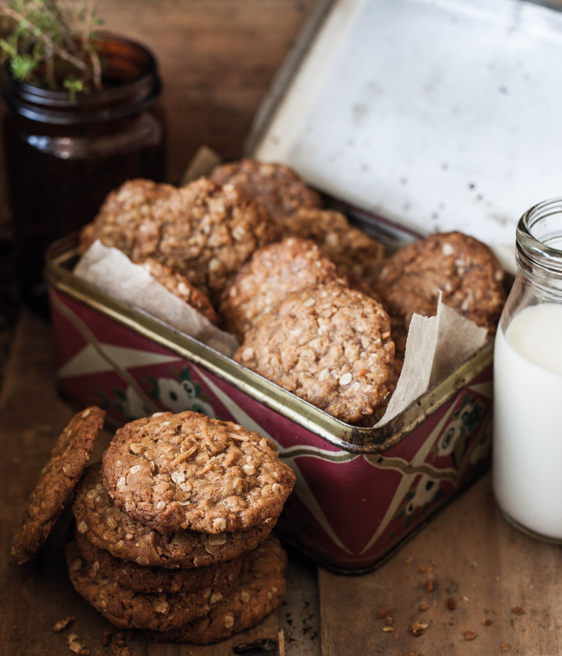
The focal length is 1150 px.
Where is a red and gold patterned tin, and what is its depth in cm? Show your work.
Pixel: (312, 441)
Opposite edges: (53, 323), (453, 493)
Size in pixels = √((453 − 53)² + (493 − 323)²) = 435 px
True size ≈ 18.2 cm
Distance from the camera = focal length × true size ÷ size in pixels = 1150 × 18.2 ÷ 435 = 48.1 cm
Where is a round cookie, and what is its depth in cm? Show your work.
Pixel: (149, 540)
Opposite edges: (74, 512), (253, 548)
Size in pixels = √((253 − 74)² + (548 − 512)²) = 183 px
True size ≈ 6.8 cm
Distance from the camera = focal length × true size ÷ size in pixels = 1150 × 6.8 ÷ 183 = 42.7 cm
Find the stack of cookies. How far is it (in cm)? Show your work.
Pixel: (171, 524)
Opposite edges: (43, 471), (281, 571)
Size in pixels = √((281 − 43)² + (571 − 471)²) = 258 px
True size ≈ 9.9 cm
Distance from the camera = focal length × true size ÷ size in pixels = 1150 × 9.9 ÷ 258 = 44.1 cm
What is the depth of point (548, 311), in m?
0.459
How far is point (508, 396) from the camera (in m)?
0.472
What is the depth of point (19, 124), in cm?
58.7
